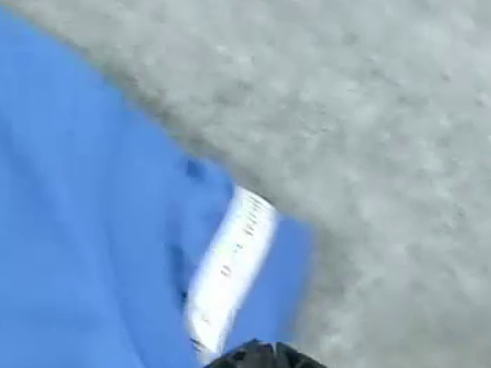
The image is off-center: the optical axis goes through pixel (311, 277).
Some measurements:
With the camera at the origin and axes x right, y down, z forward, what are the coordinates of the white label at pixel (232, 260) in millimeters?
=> [-24, -6, 191]
